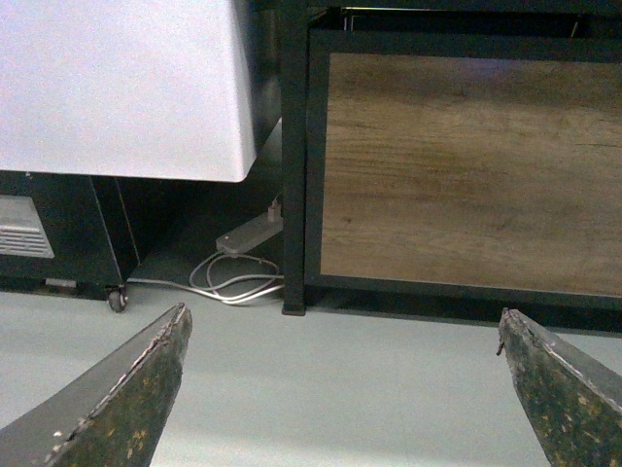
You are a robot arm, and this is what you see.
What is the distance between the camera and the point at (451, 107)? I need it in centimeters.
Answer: 58.7
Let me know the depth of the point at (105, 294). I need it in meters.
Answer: 0.896
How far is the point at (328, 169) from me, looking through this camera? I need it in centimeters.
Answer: 66.2
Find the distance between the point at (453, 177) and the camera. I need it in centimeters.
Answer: 64.5
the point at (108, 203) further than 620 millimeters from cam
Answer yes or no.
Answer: yes
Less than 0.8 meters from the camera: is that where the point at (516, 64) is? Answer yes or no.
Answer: yes
